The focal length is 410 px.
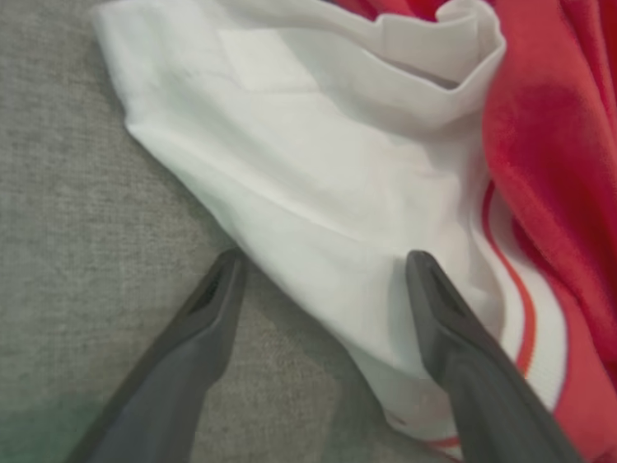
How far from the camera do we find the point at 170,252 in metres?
0.089

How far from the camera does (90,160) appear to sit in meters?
0.085

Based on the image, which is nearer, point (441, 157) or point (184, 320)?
point (184, 320)

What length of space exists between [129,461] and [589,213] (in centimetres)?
11.6

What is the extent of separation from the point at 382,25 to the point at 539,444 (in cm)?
10.3

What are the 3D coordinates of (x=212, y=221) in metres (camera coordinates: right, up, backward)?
(-0.023, 0.002, -0.097)

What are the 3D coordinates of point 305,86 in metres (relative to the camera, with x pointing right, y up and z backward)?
(-0.001, 0.040, -0.113)

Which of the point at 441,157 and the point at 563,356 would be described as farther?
the point at 441,157

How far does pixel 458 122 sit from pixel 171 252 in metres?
0.087

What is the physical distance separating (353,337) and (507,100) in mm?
72

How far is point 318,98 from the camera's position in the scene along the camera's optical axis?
0.114 meters

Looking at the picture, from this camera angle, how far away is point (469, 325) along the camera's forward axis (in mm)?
78

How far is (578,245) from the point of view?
0.343 feet

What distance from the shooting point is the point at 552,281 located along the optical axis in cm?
10.5

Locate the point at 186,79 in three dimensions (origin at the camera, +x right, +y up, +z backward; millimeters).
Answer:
(-28, 35, -92)

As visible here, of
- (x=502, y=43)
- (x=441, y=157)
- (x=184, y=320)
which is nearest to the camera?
(x=184, y=320)

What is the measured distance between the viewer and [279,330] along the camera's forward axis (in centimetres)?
9.8

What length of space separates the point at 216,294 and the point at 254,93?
0.172 ft

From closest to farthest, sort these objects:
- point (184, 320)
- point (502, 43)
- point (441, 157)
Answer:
1. point (184, 320)
2. point (502, 43)
3. point (441, 157)

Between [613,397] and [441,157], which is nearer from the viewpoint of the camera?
[613,397]

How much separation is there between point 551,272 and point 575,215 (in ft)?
0.054

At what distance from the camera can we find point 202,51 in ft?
0.314

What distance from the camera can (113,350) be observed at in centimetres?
7.9
